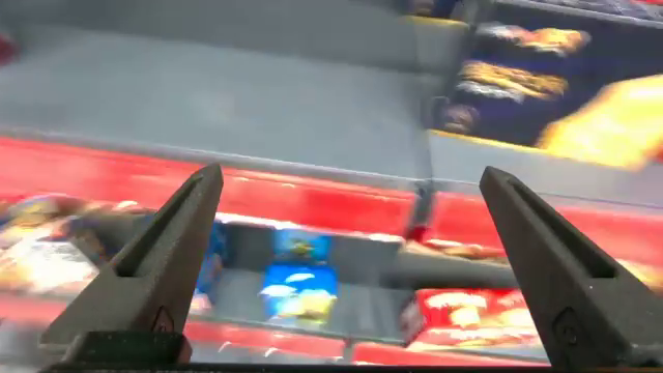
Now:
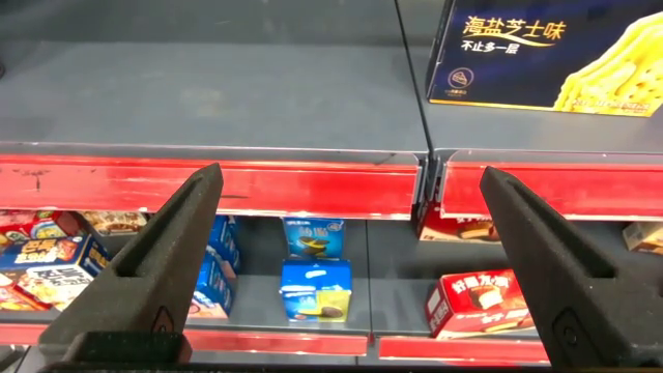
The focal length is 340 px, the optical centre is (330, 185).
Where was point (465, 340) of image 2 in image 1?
[437, 352]
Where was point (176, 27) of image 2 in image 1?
[192, 26]
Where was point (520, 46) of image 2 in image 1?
[520, 92]
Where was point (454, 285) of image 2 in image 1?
[431, 300]
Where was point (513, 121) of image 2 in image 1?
[506, 159]
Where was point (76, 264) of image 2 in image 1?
[64, 245]
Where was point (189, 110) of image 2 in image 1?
[201, 114]
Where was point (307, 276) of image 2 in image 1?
[293, 277]
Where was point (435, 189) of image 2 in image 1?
[429, 216]
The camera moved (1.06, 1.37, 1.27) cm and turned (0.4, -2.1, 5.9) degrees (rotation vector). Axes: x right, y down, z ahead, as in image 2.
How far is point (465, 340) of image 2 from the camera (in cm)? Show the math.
Match in image 1: (437, 352)
Lens distortion: small
Without the rotation = (437, 352) rotated by (-0.4, 2.1, -5.9) degrees = (468, 344)
Disparity in y = 344 − 340 = 4 px, too small to triangulate
Estimated depth ≈ 54.0 cm
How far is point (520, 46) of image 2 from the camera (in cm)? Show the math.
Match in image 1: (520, 92)
Lens distortion: small
Without the rotation = (520, 92) rotated by (-0.4, 2.1, -5.9) degrees = (525, 73)
Disparity in y = 73 − 46 = 27 px
Pixels from centre = 73 − 185 = -112 px
Depth = (focal length × move down − pixels from centre × move ahead) ÷ disparity = (340 × 1.37 − (-112) × 1.27) ÷ 27 = (465.8 − (-142.24)) ÷ 27 = 608.04 ÷ 27 = 22.5 cm
